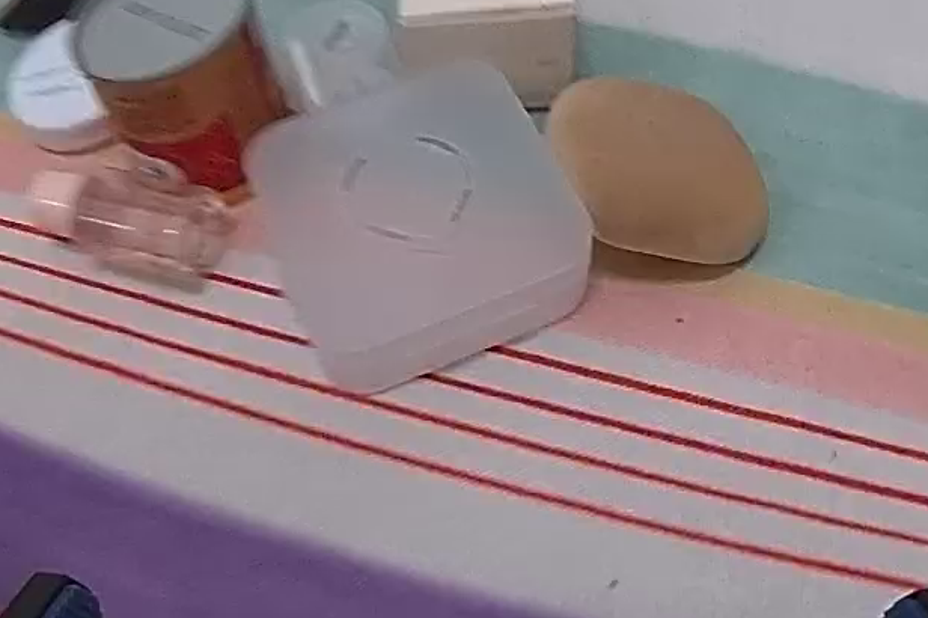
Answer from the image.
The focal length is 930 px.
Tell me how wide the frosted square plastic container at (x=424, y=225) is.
Approx. 8 cm
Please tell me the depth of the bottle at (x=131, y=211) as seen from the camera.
Approx. 27 cm
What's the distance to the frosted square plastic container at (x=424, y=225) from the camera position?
Approx. 24 cm
